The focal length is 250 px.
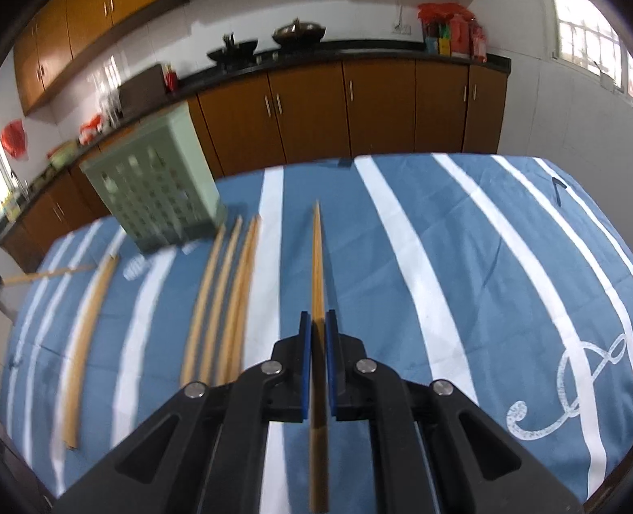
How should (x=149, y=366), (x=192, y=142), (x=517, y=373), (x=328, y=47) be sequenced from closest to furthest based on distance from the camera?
1. (x=517, y=373)
2. (x=149, y=366)
3. (x=192, y=142)
4. (x=328, y=47)

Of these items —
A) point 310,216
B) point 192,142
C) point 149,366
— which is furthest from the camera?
point 310,216

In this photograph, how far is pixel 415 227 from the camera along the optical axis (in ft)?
0.773

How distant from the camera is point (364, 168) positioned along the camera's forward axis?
0.326 meters

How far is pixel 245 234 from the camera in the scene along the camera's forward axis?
0.259 m

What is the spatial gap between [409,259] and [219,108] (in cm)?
129.2

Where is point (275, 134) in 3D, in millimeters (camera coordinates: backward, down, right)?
(-1230, -667, -222)

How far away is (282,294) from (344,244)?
75mm

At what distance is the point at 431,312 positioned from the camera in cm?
17.0

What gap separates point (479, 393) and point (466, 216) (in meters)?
0.189

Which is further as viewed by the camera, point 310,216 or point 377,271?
point 310,216

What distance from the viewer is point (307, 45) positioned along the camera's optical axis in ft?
3.447

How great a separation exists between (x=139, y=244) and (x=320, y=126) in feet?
3.993

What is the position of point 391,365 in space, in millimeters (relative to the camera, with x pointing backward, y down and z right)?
(-149, 72, 50)

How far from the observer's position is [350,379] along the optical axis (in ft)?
0.244

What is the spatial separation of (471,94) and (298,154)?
1186 mm

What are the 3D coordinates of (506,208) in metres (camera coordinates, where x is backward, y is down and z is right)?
(-0.242, -0.062, 0.240)

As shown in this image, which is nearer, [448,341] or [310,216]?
[448,341]

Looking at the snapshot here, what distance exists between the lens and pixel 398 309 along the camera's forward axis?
17.7 cm

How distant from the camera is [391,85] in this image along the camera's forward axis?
1.070m

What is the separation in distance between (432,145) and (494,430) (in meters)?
1.679

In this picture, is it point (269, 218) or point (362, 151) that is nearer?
point (269, 218)

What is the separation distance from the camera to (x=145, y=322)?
19.5 cm
